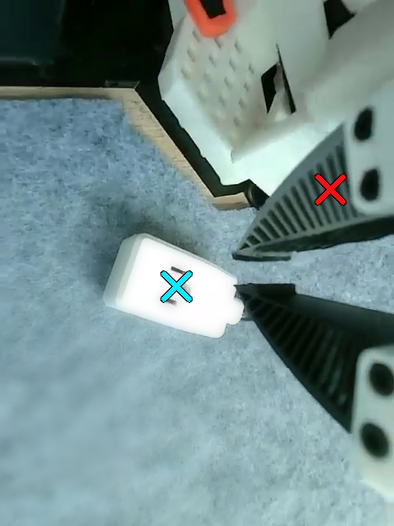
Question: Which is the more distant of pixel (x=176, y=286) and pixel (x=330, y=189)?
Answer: pixel (x=176, y=286)

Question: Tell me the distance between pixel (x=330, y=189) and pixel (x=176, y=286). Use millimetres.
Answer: approximately 71 mm

